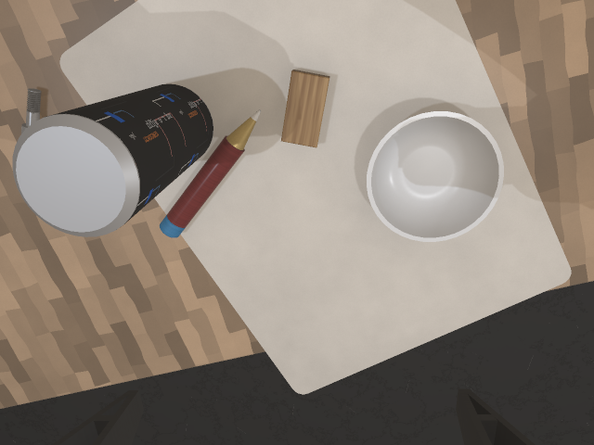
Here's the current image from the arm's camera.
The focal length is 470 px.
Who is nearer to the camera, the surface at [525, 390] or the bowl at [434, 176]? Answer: The bowl at [434, 176] is nearer.
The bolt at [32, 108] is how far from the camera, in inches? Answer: Somewhere near 12.5 in.
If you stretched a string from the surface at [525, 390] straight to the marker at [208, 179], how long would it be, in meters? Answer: 1.147 m or so.
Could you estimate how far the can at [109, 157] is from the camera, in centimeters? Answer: Its depth is about 19.2 cm.
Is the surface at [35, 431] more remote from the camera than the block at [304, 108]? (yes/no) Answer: Yes
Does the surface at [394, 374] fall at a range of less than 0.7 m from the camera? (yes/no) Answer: No
